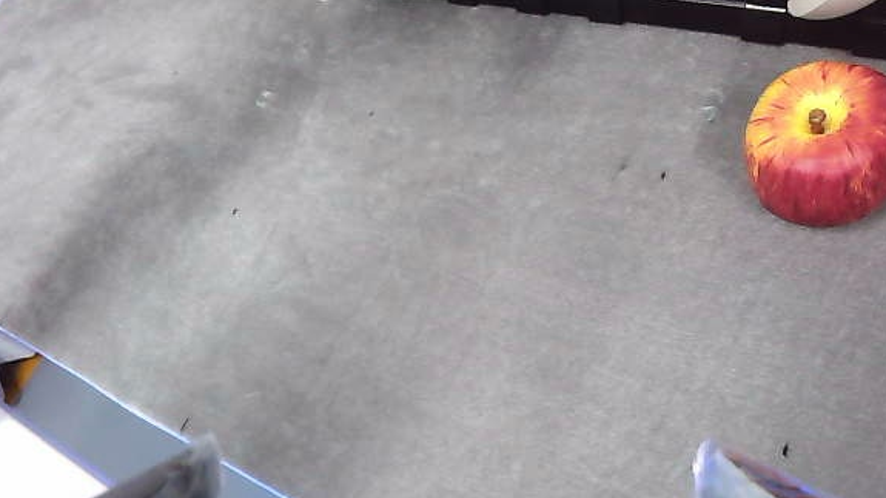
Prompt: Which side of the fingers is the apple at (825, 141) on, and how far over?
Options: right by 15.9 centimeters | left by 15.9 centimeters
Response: right by 15.9 centimeters

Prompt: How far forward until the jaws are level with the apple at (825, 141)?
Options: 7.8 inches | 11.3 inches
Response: 7.8 inches

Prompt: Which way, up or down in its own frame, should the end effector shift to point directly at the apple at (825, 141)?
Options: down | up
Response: up

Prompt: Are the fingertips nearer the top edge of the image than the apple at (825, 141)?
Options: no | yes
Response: no

